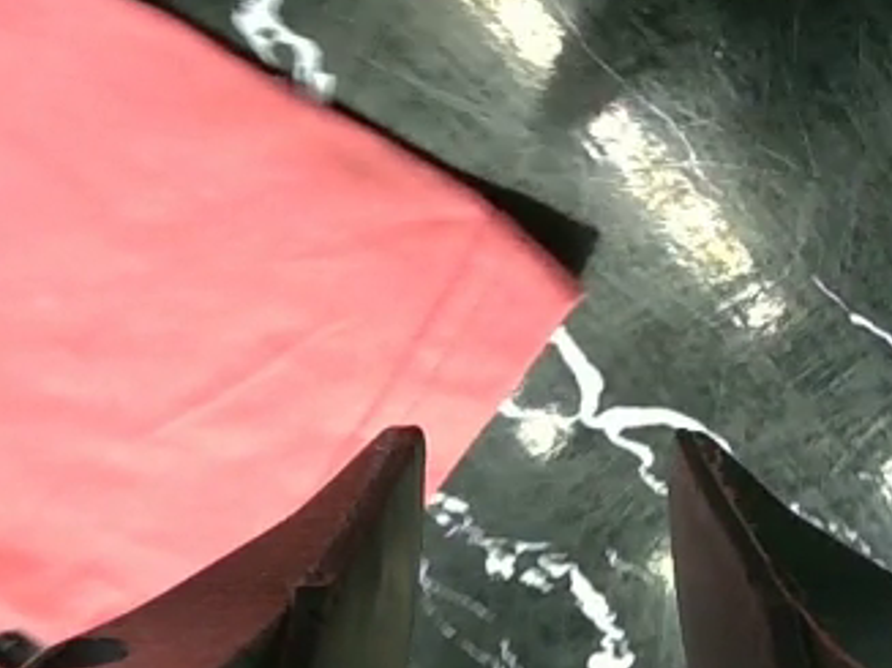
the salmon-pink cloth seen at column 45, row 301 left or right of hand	left
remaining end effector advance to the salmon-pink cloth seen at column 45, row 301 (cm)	6
